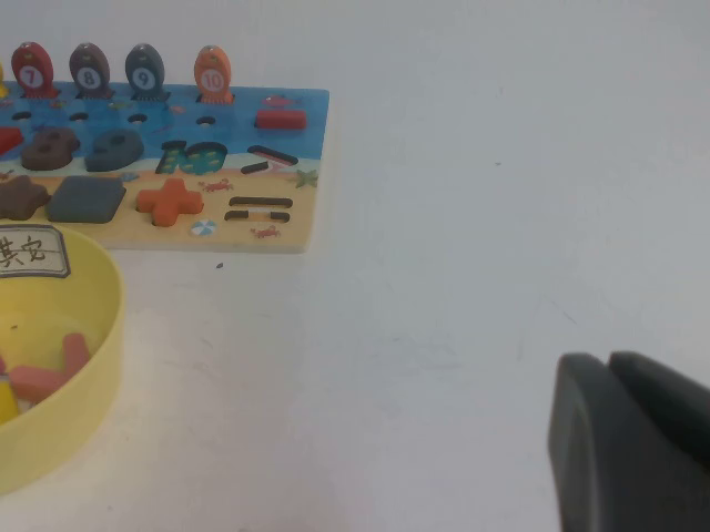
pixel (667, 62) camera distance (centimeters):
51.0
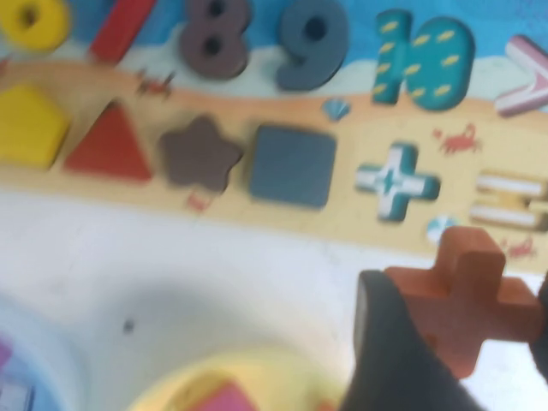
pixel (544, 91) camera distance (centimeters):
21.6
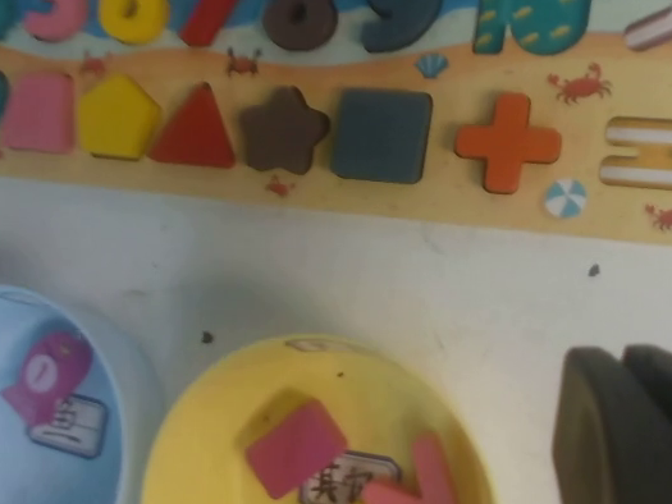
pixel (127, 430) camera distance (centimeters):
26.2
